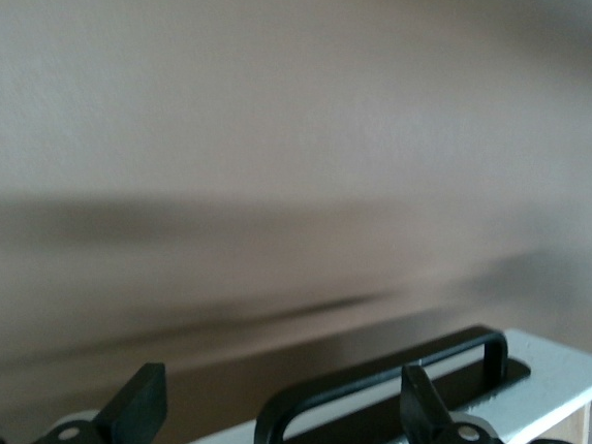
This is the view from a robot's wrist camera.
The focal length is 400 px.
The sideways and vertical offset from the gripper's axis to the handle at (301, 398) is 6mm right and 23mm down.
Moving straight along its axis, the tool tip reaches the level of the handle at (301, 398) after 22mm.
